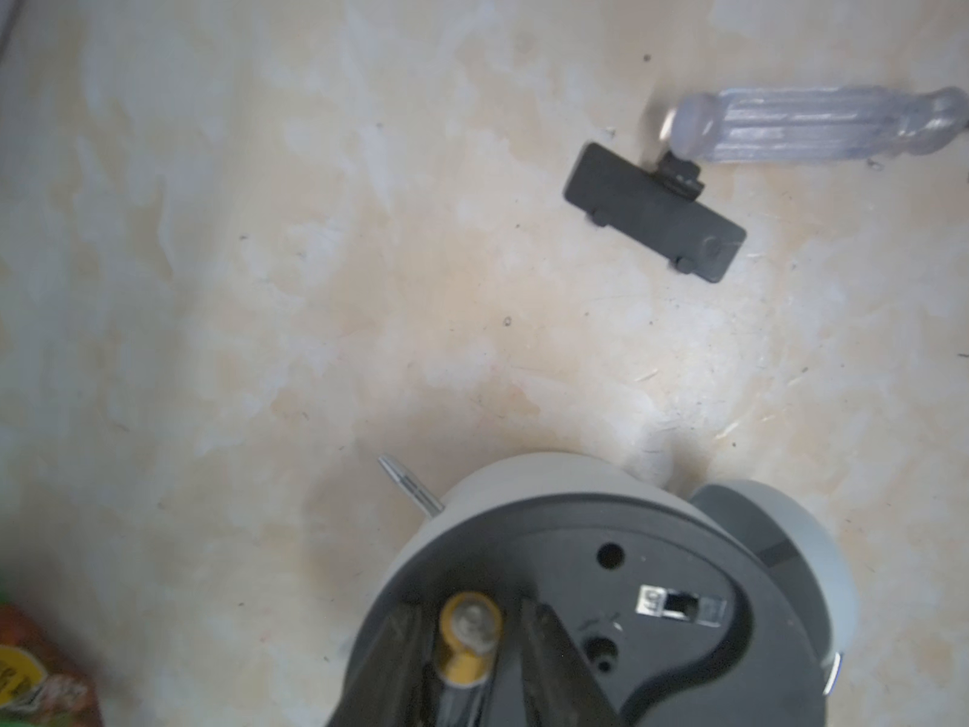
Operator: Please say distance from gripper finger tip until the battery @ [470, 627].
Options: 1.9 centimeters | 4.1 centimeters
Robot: 1.9 centimeters
